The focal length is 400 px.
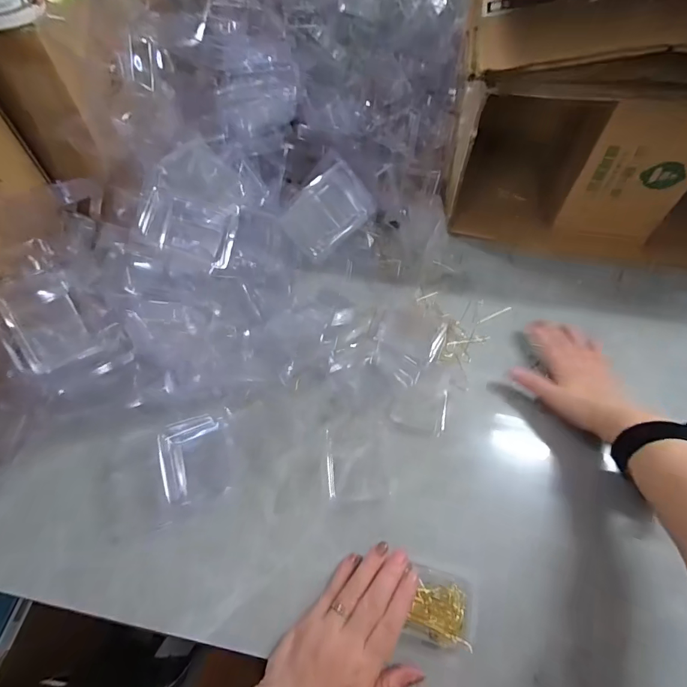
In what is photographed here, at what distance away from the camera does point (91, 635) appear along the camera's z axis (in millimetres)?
831

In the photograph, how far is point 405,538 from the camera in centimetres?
38.7

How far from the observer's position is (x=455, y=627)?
1.077 ft

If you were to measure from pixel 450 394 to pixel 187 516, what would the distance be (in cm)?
31.0

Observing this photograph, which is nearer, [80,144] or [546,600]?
[546,600]

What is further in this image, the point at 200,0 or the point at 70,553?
the point at 200,0

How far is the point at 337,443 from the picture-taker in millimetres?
432

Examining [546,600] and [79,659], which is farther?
[79,659]

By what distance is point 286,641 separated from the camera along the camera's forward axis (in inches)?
12.99

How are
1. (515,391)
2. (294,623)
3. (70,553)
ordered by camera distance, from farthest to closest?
1. (515,391)
2. (70,553)
3. (294,623)

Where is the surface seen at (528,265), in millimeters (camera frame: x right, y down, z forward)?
(272, -115, 588)

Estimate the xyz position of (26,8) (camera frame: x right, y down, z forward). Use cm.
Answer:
(-27.4, -28.9, 34.5)

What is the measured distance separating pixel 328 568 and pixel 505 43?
0.561 meters

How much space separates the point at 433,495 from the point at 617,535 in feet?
0.598

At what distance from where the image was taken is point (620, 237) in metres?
0.619

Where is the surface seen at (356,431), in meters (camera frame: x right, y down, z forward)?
(0.015, 0.097, 0.441)

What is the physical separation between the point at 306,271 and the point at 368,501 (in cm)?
28.5

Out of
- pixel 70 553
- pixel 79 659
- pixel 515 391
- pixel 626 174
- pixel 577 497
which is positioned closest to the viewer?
pixel 70 553

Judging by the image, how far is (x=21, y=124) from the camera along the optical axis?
418 mm

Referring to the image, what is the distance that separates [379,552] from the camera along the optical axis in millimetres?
354

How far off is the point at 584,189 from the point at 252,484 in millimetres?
594

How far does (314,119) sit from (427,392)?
401mm

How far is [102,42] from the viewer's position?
0.420 meters
